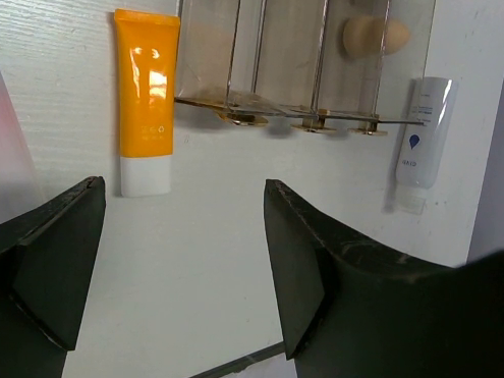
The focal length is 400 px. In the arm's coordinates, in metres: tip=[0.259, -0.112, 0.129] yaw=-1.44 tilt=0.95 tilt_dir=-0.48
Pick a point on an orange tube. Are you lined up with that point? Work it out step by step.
Orange tube: pixel (147, 36)
Where the gripper would land if it went straight down: (67, 147)
Offset right in the image ≈ 0.047 m
Offset up in the image ≈ 0.066 m
Image right, in the arm's axes = (cos(yaw), sin(yaw)) = (cos(-1.44), sin(-1.44)) = (0.130, -0.991)
Image up, in the arm's axes = (-sin(yaw), cos(yaw)) = (0.991, 0.130)
Move = offset right * image right + offset up * image up = 0.047 * (0.130, -0.991) + 0.066 * (0.991, 0.130) = (0.072, -0.038) m
Goal = tip + move = (0.259, -0.112) + (0.072, -0.038) = (0.331, -0.150) m
Length of the move = sqrt(0.072^2 + (-0.038)^2) = 0.081 m
Lined up (within 0.02 m)? 0.081 >= 0.02, so no
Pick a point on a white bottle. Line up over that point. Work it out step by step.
White bottle: pixel (418, 166)
Where the gripper would land if it went straight down: (67, 147)
Offset right in the image ≈ 0.395 m
Offset up in the image ≈ -0.057 m
Image right, in the arm's axes = (cos(yaw), sin(yaw)) = (cos(-1.44), sin(-1.44)) = (0.130, -0.991)
Image up, in the arm's axes = (-sin(yaw), cos(yaw)) = (0.991, 0.130)
Move = offset right * image right + offset up * image up = 0.395 * (0.130, -0.991) + (-0.057) * (0.991, 0.130) = (-0.005, -0.399) m
Goal = tip + move = (0.259, -0.112) + (-0.005, -0.399) = (0.254, -0.511) m
Length of the move = sqrt((-0.005)^2 + (-0.399)^2) = 0.399 m
Lined up to begin with (within 0.02 m)? 0.399 >= 0.02, so no
